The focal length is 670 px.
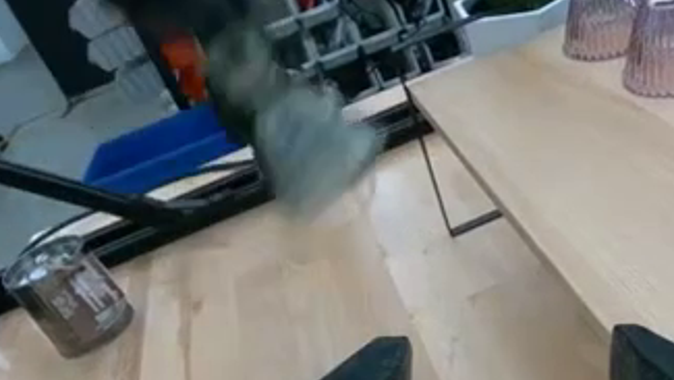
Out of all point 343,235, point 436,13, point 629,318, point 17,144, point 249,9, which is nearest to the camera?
point 629,318

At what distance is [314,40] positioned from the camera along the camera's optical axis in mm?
2527

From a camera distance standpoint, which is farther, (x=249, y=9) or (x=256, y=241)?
(x=256, y=241)

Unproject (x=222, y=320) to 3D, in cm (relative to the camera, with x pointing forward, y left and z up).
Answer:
(63.9, 10.3, -12.2)

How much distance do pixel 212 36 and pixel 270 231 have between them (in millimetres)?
409

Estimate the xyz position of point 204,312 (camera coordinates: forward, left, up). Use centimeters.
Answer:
(66.6, 12.4, -11.8)

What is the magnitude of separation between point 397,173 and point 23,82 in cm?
528.0

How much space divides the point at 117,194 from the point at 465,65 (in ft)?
1.445

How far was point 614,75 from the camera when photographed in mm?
432

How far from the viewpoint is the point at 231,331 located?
0.621m

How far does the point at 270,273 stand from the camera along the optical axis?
0.679 metres

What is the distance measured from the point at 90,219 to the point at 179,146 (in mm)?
1703

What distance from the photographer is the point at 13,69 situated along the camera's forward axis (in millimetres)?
5458

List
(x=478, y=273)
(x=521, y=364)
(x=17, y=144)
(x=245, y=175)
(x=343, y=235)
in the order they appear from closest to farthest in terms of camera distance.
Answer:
(x=521, y=364), (x=478, y=273), (x=343, y=235), (x=245, y=175), (x=17, y=144)

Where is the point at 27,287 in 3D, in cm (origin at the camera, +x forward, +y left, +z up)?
(64.4, 27.1, -8.9)

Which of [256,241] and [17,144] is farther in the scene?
[17,144]

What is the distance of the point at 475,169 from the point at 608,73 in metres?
0.127

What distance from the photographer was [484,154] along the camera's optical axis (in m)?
0.407

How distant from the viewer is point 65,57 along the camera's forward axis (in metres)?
5.027

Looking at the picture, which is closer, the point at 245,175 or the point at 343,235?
the point at 343,235

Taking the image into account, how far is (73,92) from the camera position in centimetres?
513.8

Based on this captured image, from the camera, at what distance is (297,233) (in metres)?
0.729

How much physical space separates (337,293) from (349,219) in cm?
12.6
